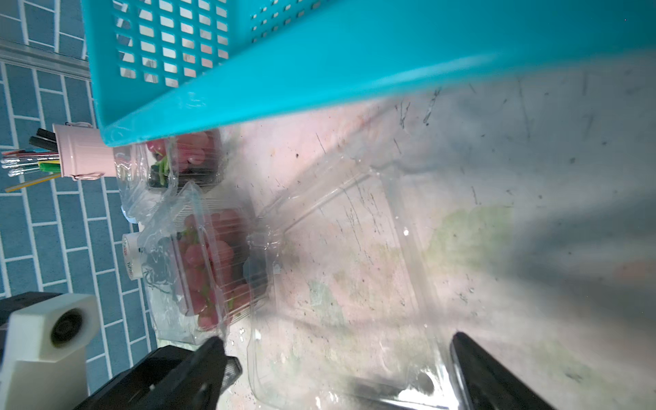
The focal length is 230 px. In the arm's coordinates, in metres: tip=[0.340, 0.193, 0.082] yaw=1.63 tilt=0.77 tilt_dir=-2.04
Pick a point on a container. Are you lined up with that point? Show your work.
Container: pixel (188, 275)
Going straight down, the gripper lands at: (400, 287)
Offset right in the image ≈ -0.164 m
Offset up in the image ≈ -0.015 m, after correcting for the viewing angle (in raw pixels, the point is above the landing spot)
Image right, in the arm's axes = (cos(yaw), sin(yaw)) = (cos(1.63), sin(1.63)) = (-0.059, 0.998)
Image up, in the arm's axes = (-sin(yaw), cos(yaw)) = (-0.998, -0.059)
Move = offset right × image right + offset up × image up = -0.164 × (-0.059, 0.998) + (-0.015) × (-0.998, -0.059) = (0.025, -0.163) m
Goal = tip + move = (0.340, 0.193) + (0.025, -0.163) = (0.365, 0.030) m
Length of the move = √(0.025² + (-0.163)²) = 0.165 m
Lined up (within 0.02 m)? 0.165 ≥ 0.02, so no
